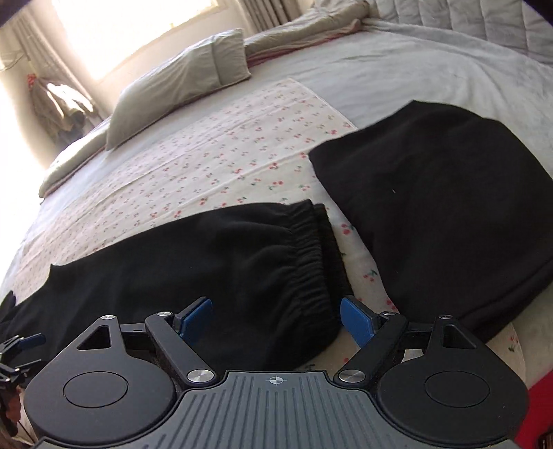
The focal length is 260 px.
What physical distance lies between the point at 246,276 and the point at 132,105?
38.80 inches

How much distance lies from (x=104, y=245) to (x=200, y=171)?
0.746ft

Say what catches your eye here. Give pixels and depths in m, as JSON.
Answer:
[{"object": "gathered elastic waistband", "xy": [307, 262], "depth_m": 0.200}]

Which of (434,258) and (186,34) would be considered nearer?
(434,258)

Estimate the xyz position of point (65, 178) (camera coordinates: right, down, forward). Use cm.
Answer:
(-117.8, -33.4, 103.8)

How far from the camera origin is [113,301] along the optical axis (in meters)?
0.27

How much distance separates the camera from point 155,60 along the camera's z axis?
1804 mm

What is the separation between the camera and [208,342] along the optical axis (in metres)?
0.20

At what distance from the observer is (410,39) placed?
551mm

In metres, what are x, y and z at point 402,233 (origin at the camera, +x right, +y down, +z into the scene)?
(0.089, -0.004, 0.171)

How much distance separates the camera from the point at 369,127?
302 millimetres

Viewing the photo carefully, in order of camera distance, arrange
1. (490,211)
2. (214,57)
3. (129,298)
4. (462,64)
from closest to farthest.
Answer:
(490,211)
(129,298)
(462,64)
(214,57)

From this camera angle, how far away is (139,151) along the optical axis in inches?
26.23

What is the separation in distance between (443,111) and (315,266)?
261 millimetres

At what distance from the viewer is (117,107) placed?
83.7 centimetres

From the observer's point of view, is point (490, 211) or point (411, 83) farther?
point (411, 83)

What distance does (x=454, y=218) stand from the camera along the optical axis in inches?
5.93

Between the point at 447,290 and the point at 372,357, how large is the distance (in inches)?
3.80
